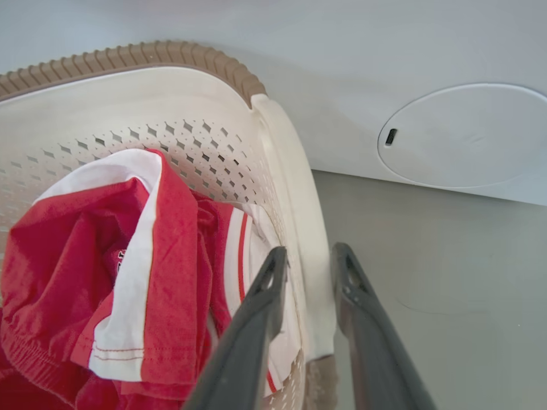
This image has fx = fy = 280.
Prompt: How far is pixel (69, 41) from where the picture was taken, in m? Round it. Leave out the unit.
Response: 0.20

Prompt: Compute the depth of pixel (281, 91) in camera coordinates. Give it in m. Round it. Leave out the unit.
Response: 0.21

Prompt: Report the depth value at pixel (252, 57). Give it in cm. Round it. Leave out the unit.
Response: 19

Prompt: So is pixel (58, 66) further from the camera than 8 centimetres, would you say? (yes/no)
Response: Yes.

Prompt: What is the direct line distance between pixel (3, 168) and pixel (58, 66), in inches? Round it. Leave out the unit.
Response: 4

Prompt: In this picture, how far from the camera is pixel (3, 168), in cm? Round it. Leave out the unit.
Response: 22

